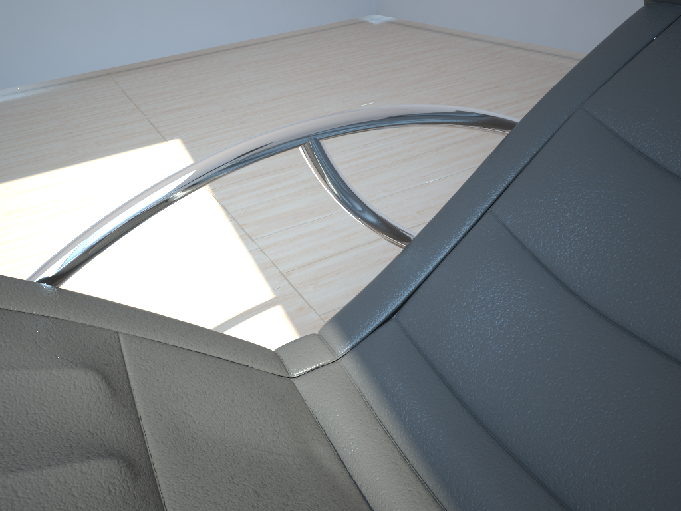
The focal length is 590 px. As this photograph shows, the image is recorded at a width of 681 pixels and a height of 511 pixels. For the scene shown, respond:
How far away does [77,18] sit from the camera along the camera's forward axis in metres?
4.15

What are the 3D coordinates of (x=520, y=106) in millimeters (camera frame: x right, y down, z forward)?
(851, -703, 2790)

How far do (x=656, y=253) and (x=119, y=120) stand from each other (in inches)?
124

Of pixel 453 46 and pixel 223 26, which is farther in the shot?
pixel 223 26

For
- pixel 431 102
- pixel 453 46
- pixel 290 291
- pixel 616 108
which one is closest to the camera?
pixel 616 108

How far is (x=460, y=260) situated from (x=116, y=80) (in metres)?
4.00

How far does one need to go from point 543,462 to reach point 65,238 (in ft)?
6.23

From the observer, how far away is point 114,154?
2.81 meters

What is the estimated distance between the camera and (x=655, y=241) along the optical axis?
70 cm

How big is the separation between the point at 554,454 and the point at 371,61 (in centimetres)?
356

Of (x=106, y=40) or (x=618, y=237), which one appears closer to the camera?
(x=618, y=237)

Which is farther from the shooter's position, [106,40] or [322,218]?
[106,40]

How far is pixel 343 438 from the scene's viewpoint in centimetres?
73

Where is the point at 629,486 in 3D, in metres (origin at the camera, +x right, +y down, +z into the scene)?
(0.28, 0.22, 0.57)

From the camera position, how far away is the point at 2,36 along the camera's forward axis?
3.99 metres

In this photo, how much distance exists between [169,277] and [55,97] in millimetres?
2780

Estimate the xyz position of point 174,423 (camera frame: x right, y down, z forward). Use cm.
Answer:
(-17, 17, 60)

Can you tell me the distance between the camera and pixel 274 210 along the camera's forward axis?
2104 millimetres

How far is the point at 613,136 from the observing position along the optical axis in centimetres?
80

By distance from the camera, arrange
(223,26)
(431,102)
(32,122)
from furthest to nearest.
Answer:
(223,26)
(32,122)
(431,102)

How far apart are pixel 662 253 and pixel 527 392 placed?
8.9 inches

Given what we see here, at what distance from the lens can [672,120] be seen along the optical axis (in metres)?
0.77

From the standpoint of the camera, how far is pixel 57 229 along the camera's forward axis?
215 cm
